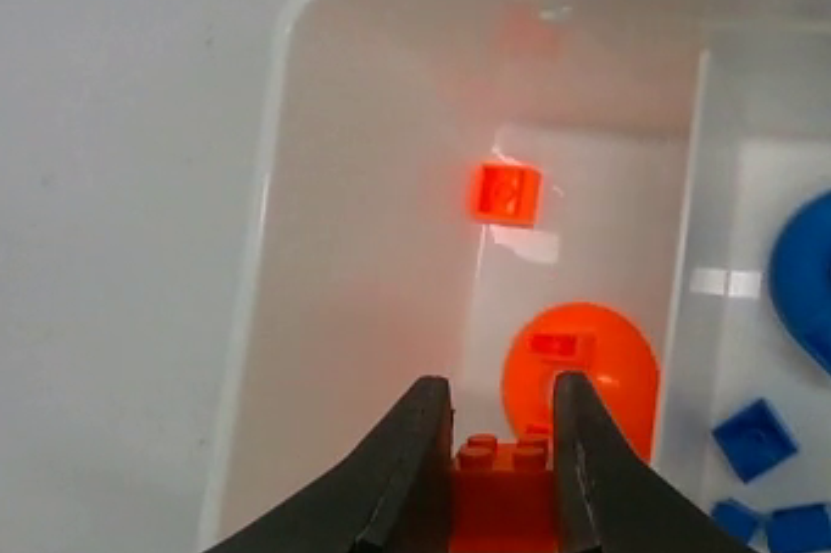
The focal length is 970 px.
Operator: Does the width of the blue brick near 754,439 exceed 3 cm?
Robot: no
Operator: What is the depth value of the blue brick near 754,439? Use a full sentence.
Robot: The blue brick near 754,439 sits 24.2 cm from the camera.
